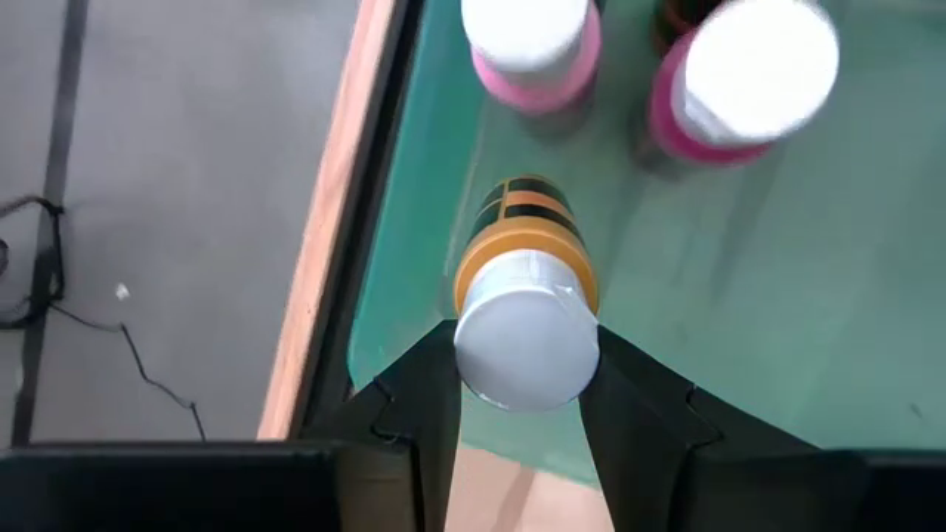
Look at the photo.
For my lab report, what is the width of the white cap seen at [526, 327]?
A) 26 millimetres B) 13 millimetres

A

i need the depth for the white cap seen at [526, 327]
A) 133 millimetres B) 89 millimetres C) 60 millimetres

B

